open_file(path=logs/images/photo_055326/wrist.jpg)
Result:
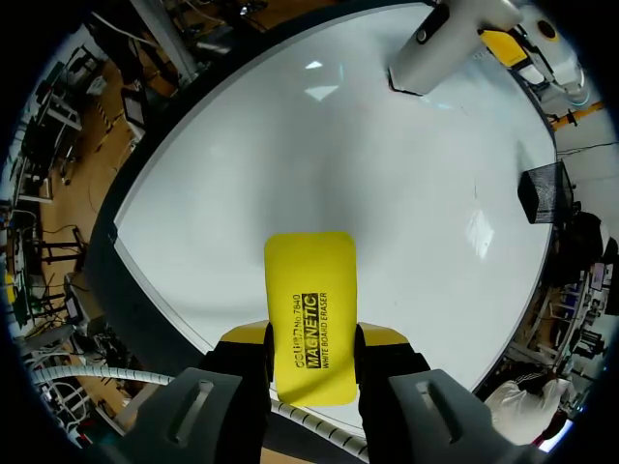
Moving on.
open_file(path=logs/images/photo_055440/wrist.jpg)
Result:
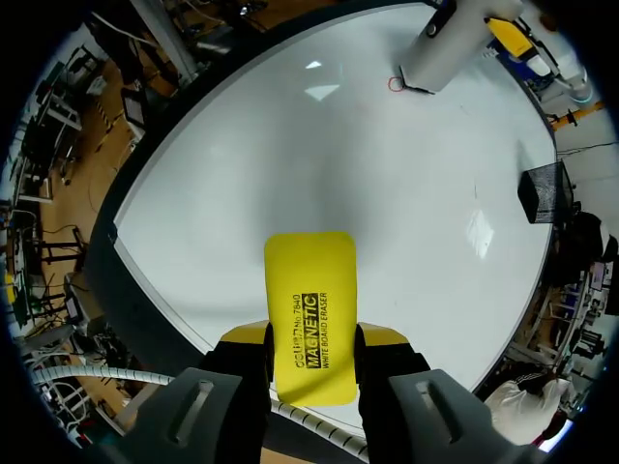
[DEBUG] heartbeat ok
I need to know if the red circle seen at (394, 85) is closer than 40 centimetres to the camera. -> Yep.
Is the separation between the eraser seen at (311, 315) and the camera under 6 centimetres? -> Nope.
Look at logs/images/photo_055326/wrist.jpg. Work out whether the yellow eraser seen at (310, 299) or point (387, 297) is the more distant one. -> Point (387, 297).
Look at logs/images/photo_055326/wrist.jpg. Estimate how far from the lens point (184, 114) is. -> 17.1 centimetres.
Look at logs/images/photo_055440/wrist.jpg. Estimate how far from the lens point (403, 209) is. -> 18.4 centimetres.
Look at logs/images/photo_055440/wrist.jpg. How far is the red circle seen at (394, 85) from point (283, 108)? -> 14.1 centimetres.
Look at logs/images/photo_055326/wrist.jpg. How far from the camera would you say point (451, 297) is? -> 18.8 centimetres.
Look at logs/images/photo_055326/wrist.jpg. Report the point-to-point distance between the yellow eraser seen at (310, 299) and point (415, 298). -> 14.0 centimetres.
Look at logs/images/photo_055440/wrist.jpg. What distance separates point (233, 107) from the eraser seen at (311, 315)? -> 21.2 centimetres.
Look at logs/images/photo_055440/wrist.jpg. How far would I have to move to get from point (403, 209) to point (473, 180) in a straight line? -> 12.0 centimetres.
